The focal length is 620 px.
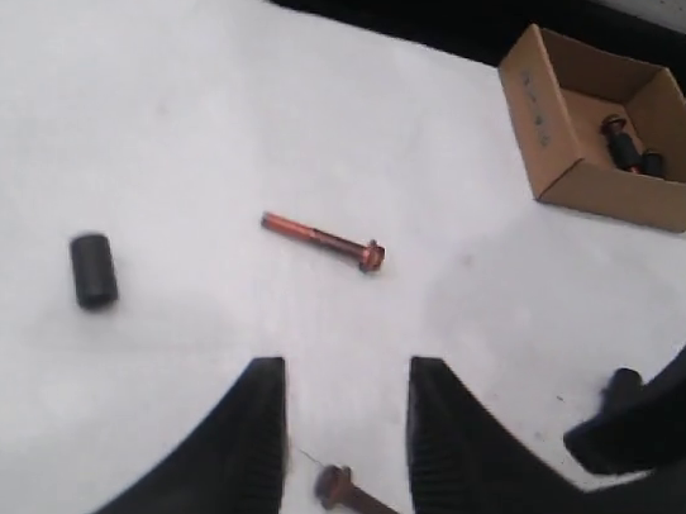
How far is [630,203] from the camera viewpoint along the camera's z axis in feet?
1.572

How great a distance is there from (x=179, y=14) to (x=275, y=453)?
1.311 feet

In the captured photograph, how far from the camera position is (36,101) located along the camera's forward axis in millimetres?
348

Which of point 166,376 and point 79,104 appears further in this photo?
point 79,104

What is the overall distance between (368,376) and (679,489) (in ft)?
0.544

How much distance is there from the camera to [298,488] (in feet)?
0.947

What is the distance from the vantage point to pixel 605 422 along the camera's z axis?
0.845 feet

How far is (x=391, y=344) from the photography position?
1.148 feet

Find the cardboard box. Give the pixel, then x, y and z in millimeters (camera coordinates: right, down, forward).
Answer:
[567,172], at (159, -60, 442)

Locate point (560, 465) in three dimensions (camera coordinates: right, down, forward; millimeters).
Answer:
(119, 114, 351)

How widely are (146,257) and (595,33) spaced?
0.496 m

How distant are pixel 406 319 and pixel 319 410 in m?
0.081

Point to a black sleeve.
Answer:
[95,271]

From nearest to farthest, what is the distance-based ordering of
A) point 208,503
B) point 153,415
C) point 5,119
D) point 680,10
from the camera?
point 208,503 → point 153,415 → point 5,119 → point 680,10

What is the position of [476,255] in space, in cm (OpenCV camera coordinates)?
(8.9, -0.1, 41.5)

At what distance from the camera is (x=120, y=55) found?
15.43 inches

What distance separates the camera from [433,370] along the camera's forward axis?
109 mm

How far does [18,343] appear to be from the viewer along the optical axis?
10.80 inches

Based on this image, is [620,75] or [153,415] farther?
[620,75]
